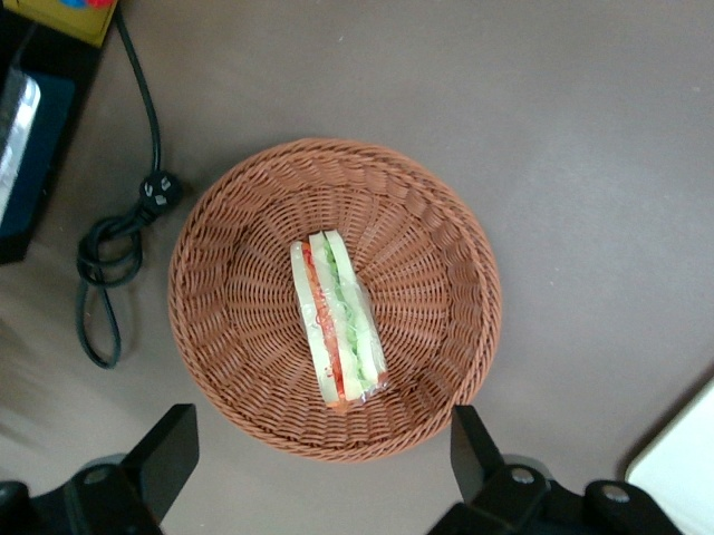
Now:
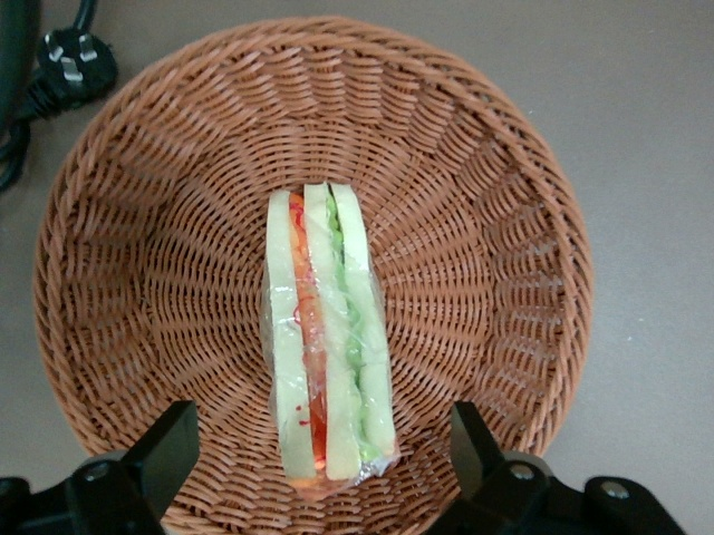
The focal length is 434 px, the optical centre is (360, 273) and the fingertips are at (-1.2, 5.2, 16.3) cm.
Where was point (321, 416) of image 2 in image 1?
[338, 371]
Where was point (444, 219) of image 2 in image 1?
[402, 234]
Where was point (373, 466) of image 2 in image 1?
[368, 391]
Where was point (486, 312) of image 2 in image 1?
[445, 287]
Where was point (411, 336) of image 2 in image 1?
[397, 312]
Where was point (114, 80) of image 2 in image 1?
[182, 195]
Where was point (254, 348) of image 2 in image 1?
[300, 340]
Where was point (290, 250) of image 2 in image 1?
[308, 281]
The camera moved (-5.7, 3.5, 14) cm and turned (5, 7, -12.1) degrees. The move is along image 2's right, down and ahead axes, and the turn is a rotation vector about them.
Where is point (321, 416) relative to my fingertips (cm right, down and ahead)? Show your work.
Match in image 1: (338, 371)
Lens distortion: small
Without the rotation = (338, 371) rotated by (-5, -7, 12.1) degrees = (258, 401)
Shift in x = 258 - 321 = -63 px
Pixels from centre = 258 - 360 = -102 px
Depth = (focal length * move right - pixels from centre * move ahead) / shift = (434 * (-5.7) - (-102) * 14) / (-63) = (-2473.8 - (-1428)) / (-63) = -1045.8 / (-63) = 16.6 cm
Right of the camera = (x - centre x) * depth / focal length = (321 - 360) * 16.6 / 434 = -1.5 cm
Down from the camera = (y - centre y) * depth / focal length = (416 - 273) * 16.6 / 434 = 5.5 cm
Offset = (right, down, depth) - fingertips = (-1.5, 5.5, 16.6) - (-1.2, 5.2, 16.3) = (-0.3, 0.3, 0.3) cm
Between the fingers? yes
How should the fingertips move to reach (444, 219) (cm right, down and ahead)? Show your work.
Match in image 1: (402, 234)
Lens distortion: small
Without the rotation = (402, 234) rotated by (-5, -7, 12.1) degrees = (352, 276)
Shift in x = 352 - 444 = -92 px
Pixels from centre = 352 - 360 = -8 px
Depth = (focal length * move right - pixels from centre * move ahead) / shift = (434 * (-5.7) - (-8) * 14) / (-92) = (-2473.8 - (-112)) / (-92) = -2361.8 / (-92) = 25.7 cm
Right of the camera = (x - centre x) * depth / focal length = (444 - 360) * 25.7 / 434 = 5.0 cm
Down from the camera = (y - centre y) * depth / focal length = (219 - 273) * 25.7 / 434 = -3.2 cm
Offset = (right, down, depth) - fingertips = (5.0, -3.2, 25.7) - (-1.2, 5.2, 16.3) = (6.2, -8.4, 9.4) cm
Between the fingers? no
